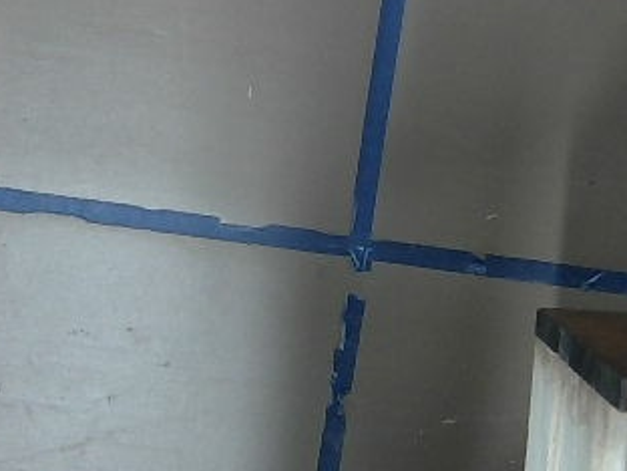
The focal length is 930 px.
The estimated depth of pixel (23, 461) from the camera is 42.6cm.
The estimated depth of pixel (404, 248) from the camera is 41.1cm.
The estimated depth of pixel (173, 99) from the camera is 39.7cm.
